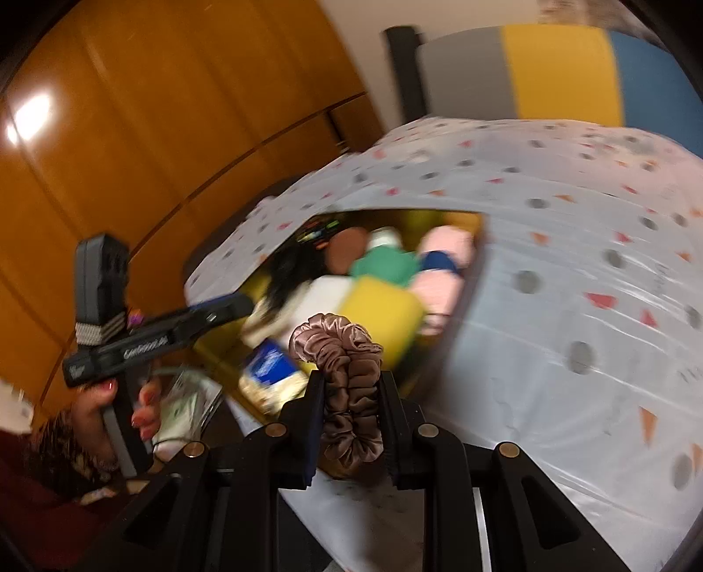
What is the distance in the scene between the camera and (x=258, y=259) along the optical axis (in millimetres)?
523

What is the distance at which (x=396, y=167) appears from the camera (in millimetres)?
535

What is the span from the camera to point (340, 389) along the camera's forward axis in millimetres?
115

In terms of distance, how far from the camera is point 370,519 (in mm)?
155

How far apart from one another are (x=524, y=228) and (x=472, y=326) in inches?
6.60

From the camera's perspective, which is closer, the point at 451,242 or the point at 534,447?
the point at 534,447

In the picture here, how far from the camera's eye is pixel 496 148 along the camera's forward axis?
0.445 metres

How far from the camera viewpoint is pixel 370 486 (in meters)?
0.173

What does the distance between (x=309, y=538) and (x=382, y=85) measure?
1719 millimetres

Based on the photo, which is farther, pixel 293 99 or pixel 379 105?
pixel 379 105

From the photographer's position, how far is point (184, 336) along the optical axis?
157 millimetres

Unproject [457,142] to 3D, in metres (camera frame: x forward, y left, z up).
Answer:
(0.505, -0.249, 0.380)

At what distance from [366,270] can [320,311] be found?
6.6 centimetres

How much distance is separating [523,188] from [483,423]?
0.369 metres

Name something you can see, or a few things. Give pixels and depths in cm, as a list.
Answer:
- tablecloth (571, 308): 19.5 cm
- brown scrunchie (347, 374): 12.0 cm

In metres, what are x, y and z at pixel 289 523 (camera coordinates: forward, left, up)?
(0.176, 0.052, -0.189)

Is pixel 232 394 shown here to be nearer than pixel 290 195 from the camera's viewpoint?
Yes

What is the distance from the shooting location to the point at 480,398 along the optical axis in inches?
7.26
